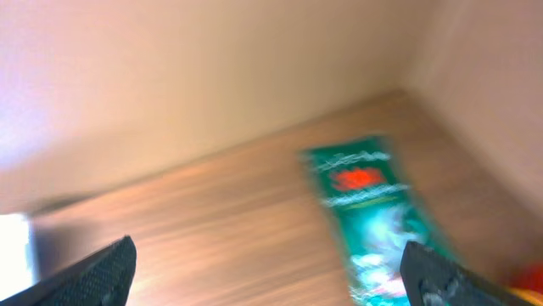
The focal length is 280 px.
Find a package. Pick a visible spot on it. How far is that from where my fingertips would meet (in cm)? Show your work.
Where the fingertips would meet: pixel (268, 253), depth ≈ 9.5 cm
Package: pixel (379, 219), depth ≈ 39.5 cm
Ahead = object depth - fingertip depth = 39.5 - 9.5 = 30.0 cm
Right of the fingertips ≈ 16.0 cm
Down from the fingertips ≈ 6.2 cm
Total distance = sqrt(ahead^2 + right^2 + down^2) = sqrt(30.0^2 + 16.0^2 + 6.2^2) = 34.6 cm
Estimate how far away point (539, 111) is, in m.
0.361
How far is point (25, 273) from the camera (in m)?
0.379
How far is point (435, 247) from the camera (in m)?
0.375
